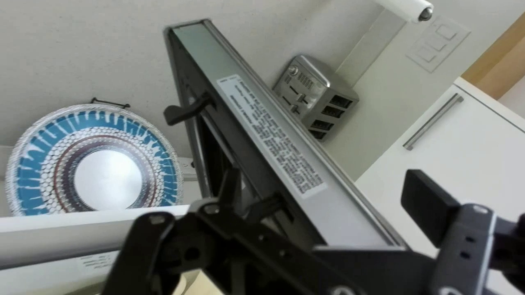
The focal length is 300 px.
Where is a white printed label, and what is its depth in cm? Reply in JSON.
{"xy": [93, 264], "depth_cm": 38.1}
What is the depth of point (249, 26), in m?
0.90
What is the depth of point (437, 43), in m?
1.06
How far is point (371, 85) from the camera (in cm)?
119.4
